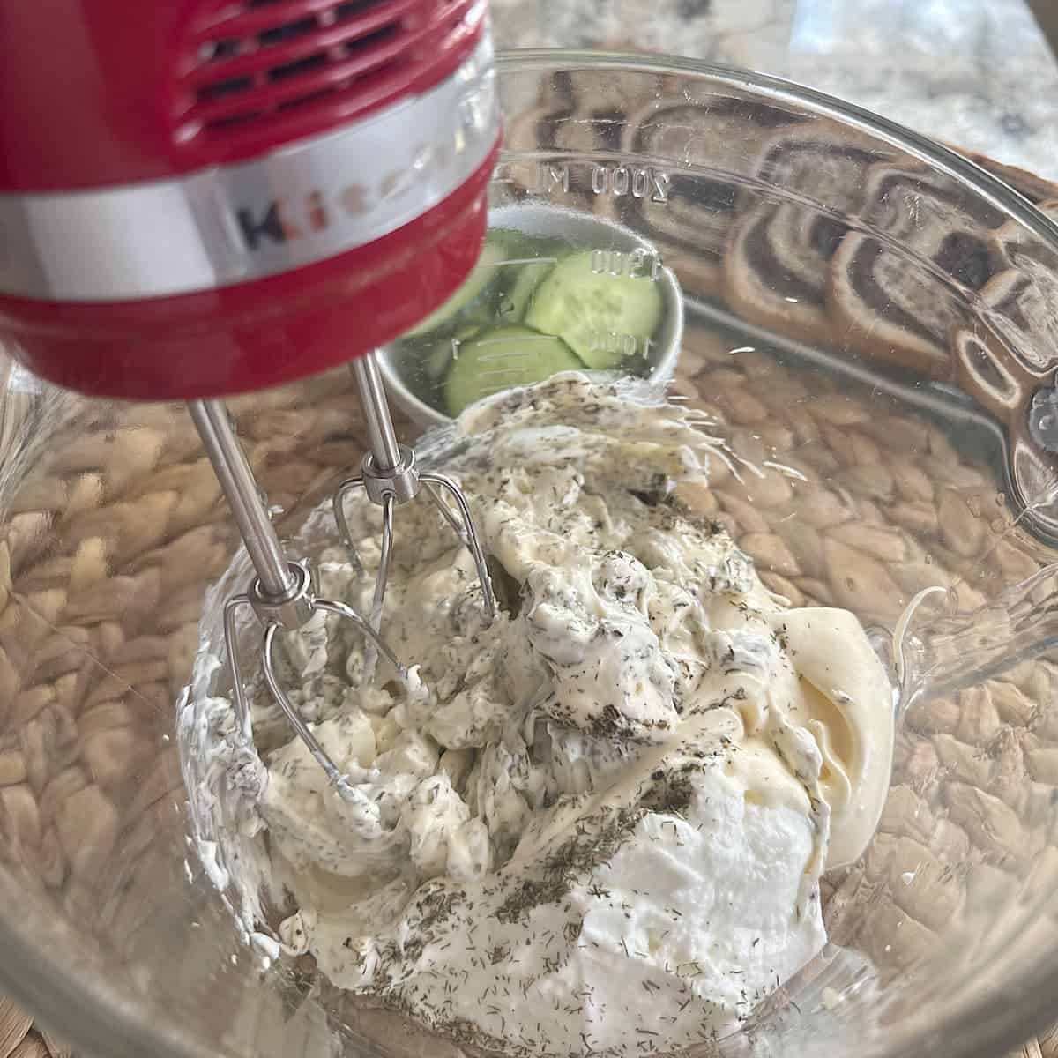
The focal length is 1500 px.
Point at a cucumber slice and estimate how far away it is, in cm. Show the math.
Location: (503, 364)
Edges: (444, 383), (565, 344)
Span in the image = sqrt((565 - 444)^2 + (383 - 344)^2) = 127 px
Physical span: about 4.3 cm
Distance = focal length * physical span / span in the image = 1500 * 4.3 / 127 = 50.8 cm
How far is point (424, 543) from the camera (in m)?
0.468
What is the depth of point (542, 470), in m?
0.478
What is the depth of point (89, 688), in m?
0.419
